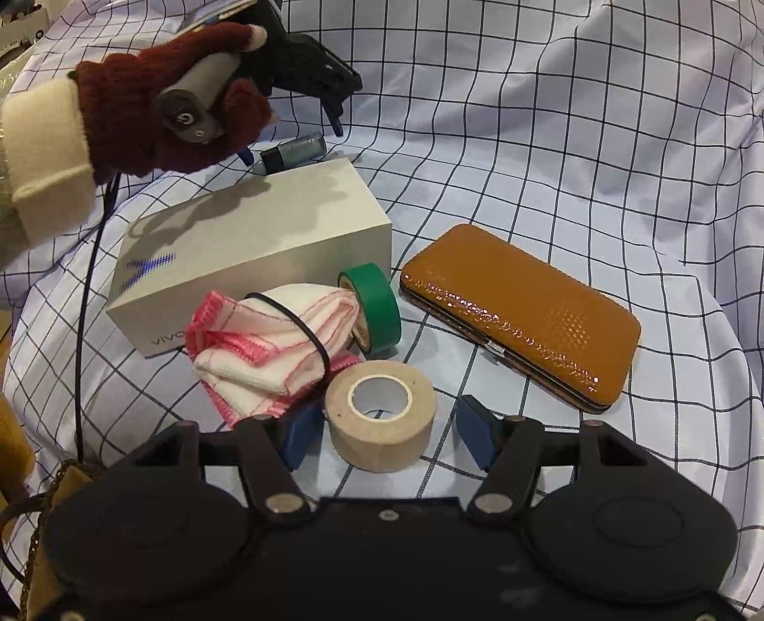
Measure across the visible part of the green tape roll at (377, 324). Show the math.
Physical size: about 4.4 cm
Edge pixels: (359, 265), (384, 349)
Apparent size = sqrt((384 - 359)^2 + (349 - 265)^2) = 88 px
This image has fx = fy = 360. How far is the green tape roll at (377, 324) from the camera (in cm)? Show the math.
Distance from the camera = focal length * physical size / apparent size = 360 * 4.4 / 88 = 18.0 cm
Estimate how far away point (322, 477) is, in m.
0.149
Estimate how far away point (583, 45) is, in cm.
21.0
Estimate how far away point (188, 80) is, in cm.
12.6
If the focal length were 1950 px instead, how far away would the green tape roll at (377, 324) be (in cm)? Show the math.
Distance from the camera = focal length * physical size / apparent size = 1950 * 4.4 / 88 = 97.5 cm
